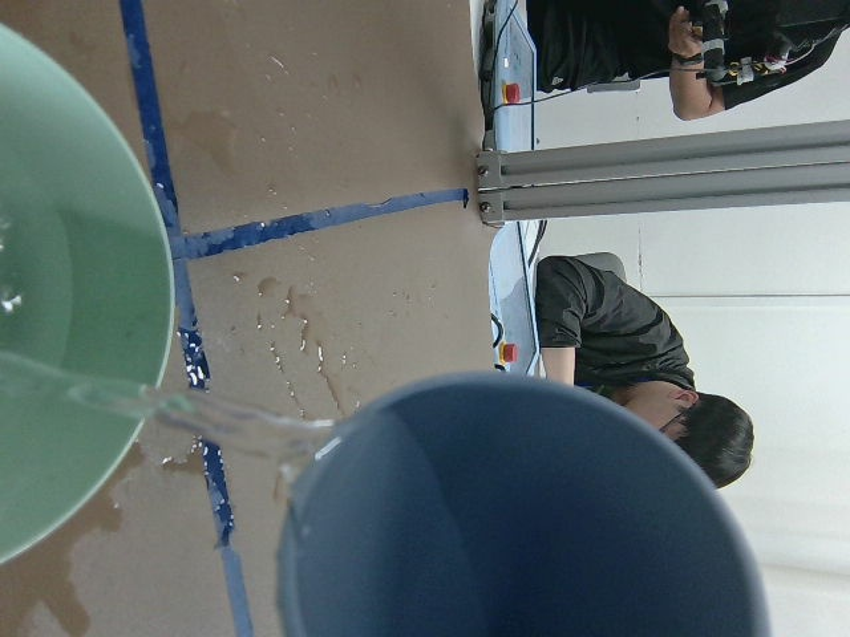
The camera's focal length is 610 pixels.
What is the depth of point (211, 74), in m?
0.259
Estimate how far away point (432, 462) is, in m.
0.176
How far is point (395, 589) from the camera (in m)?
0.174
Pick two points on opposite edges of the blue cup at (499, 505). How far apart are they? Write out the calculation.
Actual size ≈ 11.3 cm
Endpoints: (291, 505), (724, 505)
Size in pixels = 724 - 291 = 433 px
